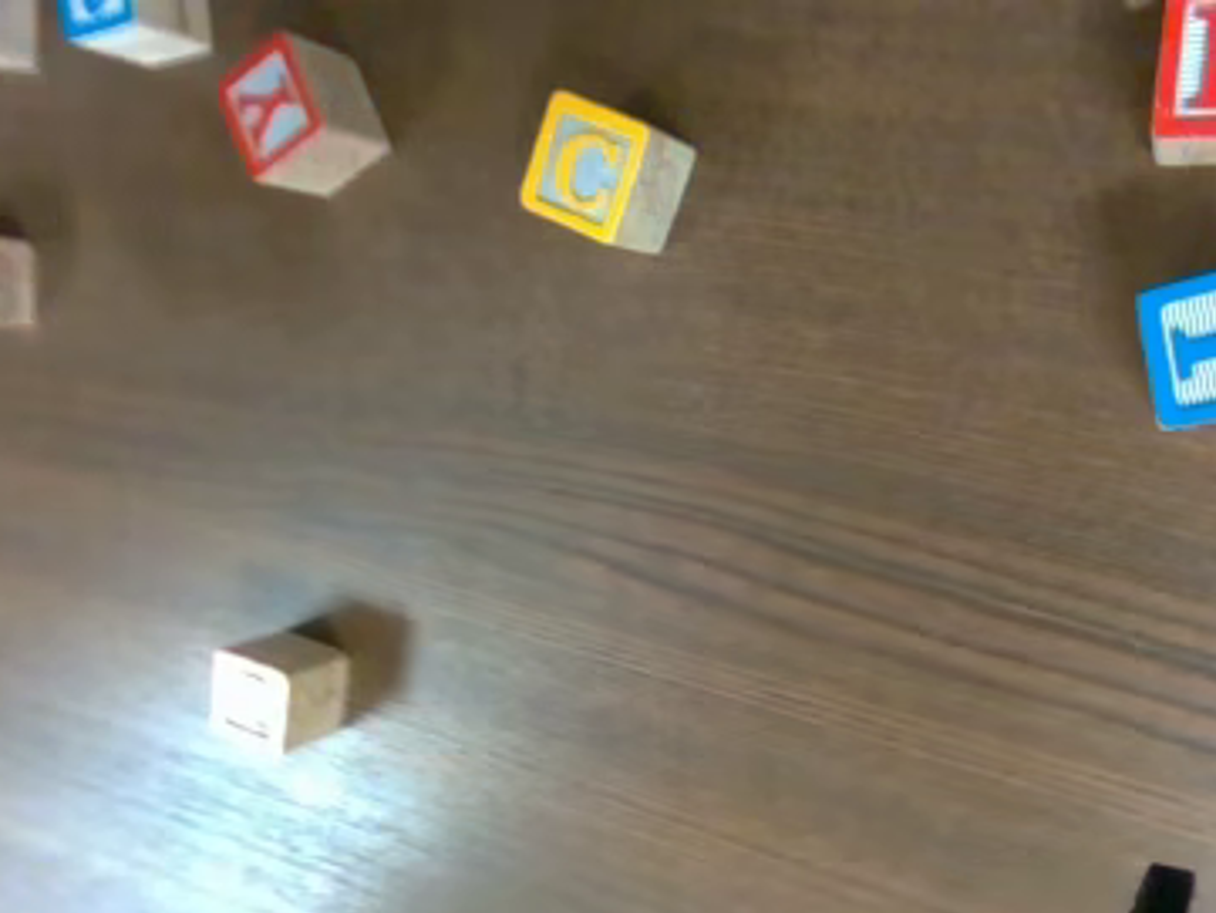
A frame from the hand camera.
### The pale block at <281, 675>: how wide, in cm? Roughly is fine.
about 4 cm

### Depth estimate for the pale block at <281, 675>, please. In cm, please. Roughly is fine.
about 35 cm

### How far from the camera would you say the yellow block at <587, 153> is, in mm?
about 276 mm

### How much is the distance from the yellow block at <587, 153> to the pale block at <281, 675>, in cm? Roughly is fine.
about 19 cm

